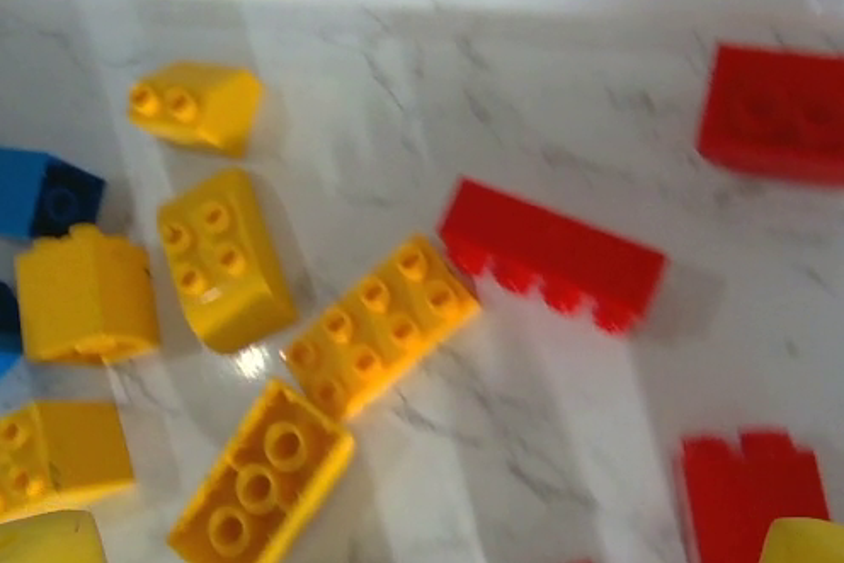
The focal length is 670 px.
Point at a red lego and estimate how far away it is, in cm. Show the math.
Position in the image: (533, 245)
Edge pixels: (445, 218), (651, 298)
Size in the image = √((651 - 445)² + (298 - 218)²) = 221 px
Physical size ≈ 6.2 cm
Distance from the camera = focal length · physical size / size in the image = 670 · 6.2 / 221 = 18.8 cm
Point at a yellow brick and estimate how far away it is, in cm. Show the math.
Position in the image: (279, 466)
Edge pixels: (216, 465), (303, 524)
Size in the image = √((303 - 216)² + (524 - 465)²) = 105 px
Physical size ≈ 3.4 cm
Distance from the camera = focal length · physical size / size in the image = 670 · 3.4 / 105 = 21.7 cm
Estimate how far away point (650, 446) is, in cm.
20.2
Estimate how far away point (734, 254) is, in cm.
20.5
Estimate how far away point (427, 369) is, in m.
0.223
